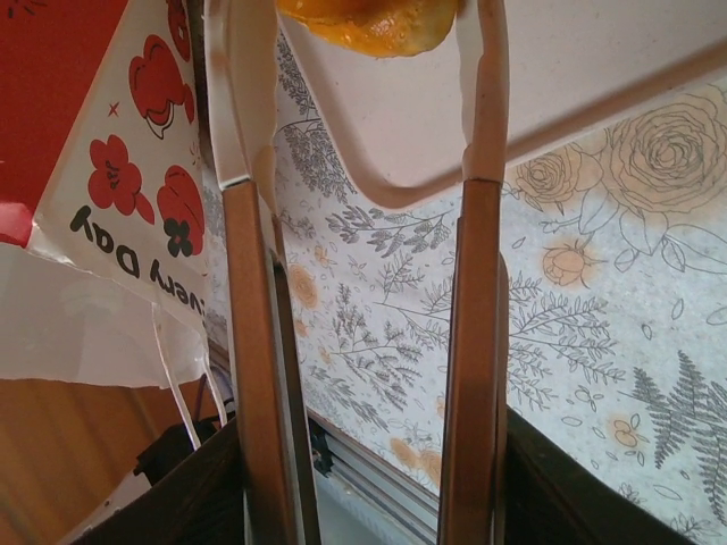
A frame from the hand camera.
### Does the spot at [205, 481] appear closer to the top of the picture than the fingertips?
no

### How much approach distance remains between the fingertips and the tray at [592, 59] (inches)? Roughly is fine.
3 inches

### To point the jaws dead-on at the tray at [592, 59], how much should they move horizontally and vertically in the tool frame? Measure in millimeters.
71 millimeters right, then 71 millimeters up

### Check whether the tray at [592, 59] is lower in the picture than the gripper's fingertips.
no

